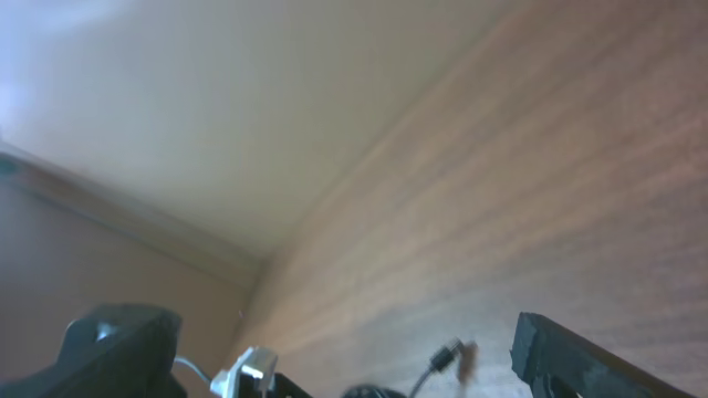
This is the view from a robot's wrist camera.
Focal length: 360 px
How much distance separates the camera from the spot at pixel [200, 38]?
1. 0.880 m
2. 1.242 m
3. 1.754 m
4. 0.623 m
4. 0.623 m
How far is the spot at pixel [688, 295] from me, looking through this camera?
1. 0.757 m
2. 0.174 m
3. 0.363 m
2. 0.174 m
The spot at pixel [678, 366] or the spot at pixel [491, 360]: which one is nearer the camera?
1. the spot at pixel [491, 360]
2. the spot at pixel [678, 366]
2. the spot at pixel [678, 366]
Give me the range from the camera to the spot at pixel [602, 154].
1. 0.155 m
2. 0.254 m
2. 0.254 m
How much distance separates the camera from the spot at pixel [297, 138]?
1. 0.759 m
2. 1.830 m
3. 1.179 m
1. 0.759 m
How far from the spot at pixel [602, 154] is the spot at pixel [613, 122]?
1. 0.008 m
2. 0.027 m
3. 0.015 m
2. 0.027 m
